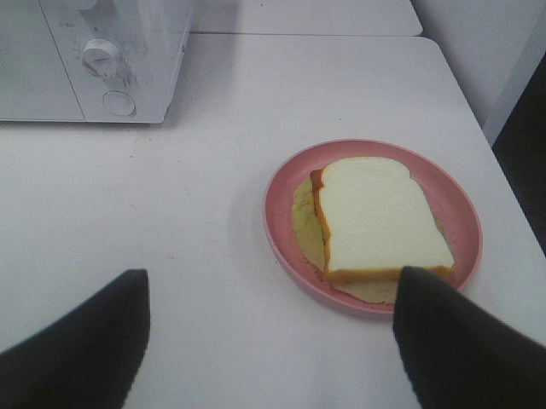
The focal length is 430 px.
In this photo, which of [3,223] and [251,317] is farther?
[3,223]

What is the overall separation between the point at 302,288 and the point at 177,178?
19.4 cm

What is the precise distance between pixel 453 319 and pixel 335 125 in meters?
0.478

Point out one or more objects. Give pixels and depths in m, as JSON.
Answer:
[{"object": "sandwich", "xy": [380, 217], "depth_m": 0.389}, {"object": "round pink plate", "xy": [281, 200], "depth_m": 0.443}]

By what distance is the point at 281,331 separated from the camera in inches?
14.42

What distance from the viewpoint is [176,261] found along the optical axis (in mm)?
412

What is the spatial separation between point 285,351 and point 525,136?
5.455 feet

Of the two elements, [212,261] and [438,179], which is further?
[438,179]

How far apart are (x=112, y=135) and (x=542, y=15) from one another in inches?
20.43

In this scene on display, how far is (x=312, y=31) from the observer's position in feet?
2.340

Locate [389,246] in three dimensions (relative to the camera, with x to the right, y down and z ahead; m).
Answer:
(0.101, 0.051, 0.370)

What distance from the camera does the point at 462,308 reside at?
0.093 metres

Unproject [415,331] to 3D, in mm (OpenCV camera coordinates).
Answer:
(36, 36, 107)

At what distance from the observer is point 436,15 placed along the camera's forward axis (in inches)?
28.74

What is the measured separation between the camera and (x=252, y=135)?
537 mm

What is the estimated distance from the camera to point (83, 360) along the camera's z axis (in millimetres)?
80

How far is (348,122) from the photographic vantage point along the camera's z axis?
55.9 cm

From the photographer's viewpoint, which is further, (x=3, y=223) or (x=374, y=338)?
(x=3, y=223)
